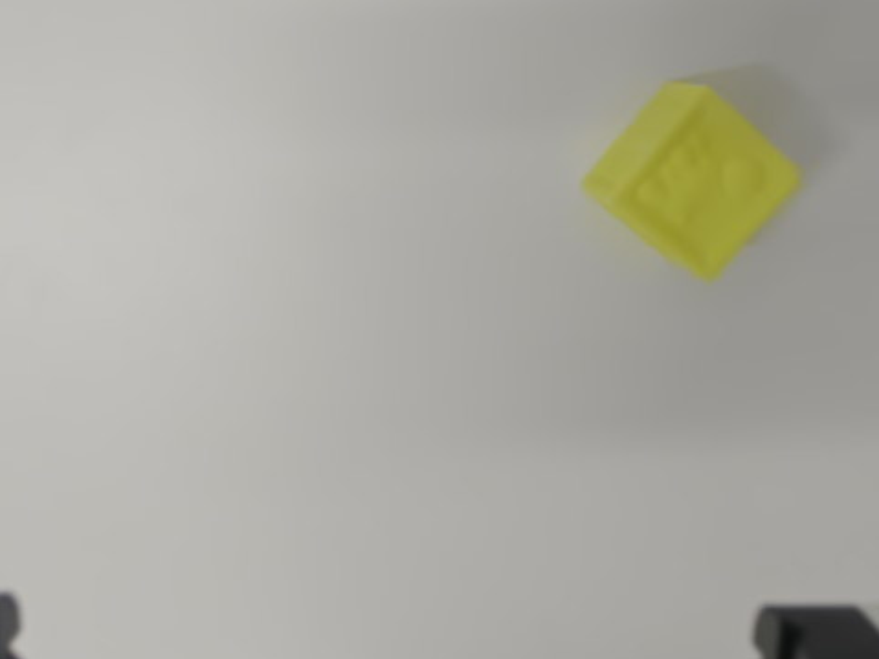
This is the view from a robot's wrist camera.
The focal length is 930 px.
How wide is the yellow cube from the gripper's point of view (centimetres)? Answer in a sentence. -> The yellow cube is roughly 6.7 cm across.
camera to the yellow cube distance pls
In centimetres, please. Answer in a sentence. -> The range from the camera to the yellow cube is 35.4 cm.
